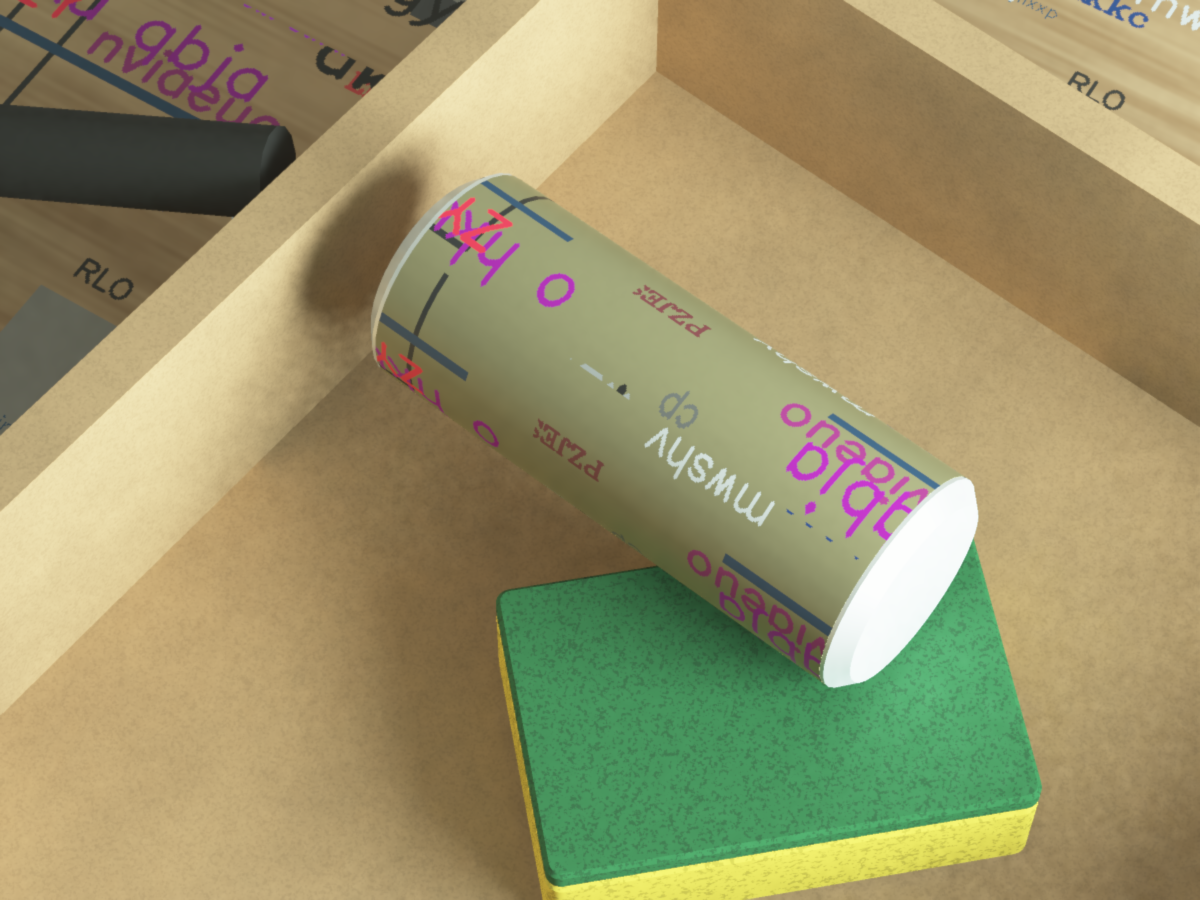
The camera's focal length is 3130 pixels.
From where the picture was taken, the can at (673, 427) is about 0.657 metres away.
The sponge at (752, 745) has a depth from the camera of 0.675 metres.
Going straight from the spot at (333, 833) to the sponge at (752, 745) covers 0.098 metres.
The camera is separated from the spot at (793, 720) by 0.678 metres.
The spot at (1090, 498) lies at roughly 0.742 metres from the camera.
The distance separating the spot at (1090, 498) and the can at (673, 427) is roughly 0.133 metres.
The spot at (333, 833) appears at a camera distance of 0.698 metres.
